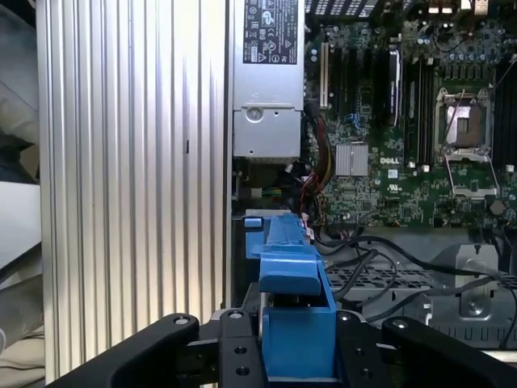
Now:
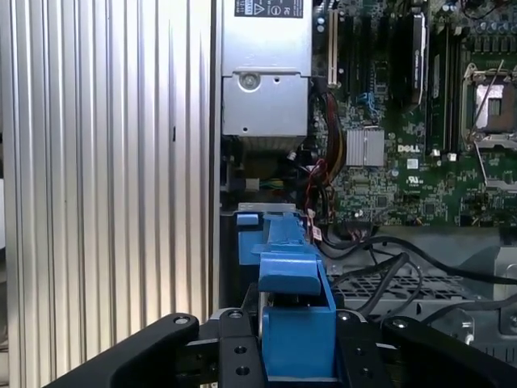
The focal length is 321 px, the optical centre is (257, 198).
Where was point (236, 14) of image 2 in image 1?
[244, 62]
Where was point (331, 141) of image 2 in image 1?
[321, 157]
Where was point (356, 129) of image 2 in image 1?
[344, 144]
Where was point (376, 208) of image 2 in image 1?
[361, 212]
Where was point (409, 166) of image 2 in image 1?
[389, 176]
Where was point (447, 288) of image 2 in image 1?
[420, 279]
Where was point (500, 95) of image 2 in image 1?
[467, 115]
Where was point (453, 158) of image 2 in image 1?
[426, 169]
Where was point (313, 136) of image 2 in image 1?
[307, 150]
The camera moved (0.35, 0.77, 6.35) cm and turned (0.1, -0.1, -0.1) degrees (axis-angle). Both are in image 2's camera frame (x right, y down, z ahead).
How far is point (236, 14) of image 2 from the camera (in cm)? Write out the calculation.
In image 1: (244, 62)
Lens distortion: small
With the camera's turn undone = (244, 62) rotated by (-0.1, 0.1, 0.1) degrees = (245, 63)
Parallax in y = 63 - 14 = 49 px
Pixels from centre = 63 - 198 = -135 px
Depth = (focal length * move down - pixels from centre * move ahead) / parallax = (321 * 0.77 - (-135) * 6.35) / 49 = (247.17 - (-857.25)) / 49 = 1104.42 / 49 = 22.5 cm
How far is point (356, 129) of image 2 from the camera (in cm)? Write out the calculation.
In image 1: (344, 144)
Lens distortion: small
With the camera's turn undone = (344, 144) rotated by (-0.1, 0.1, 0.1) degrees = (345, 145)
Parallax in y = 145 - 129 = 16 px
Pixels from centre = 145 - 198 = -53 px
Depth = (focal length * move down - pixels from centre * move ahead) / parallax = (321 * 0.77 - (-53) * 6.35) / 16 = (247.17 - (-336.55)) / 16 = 583.72 / 16 = 36.5 cm
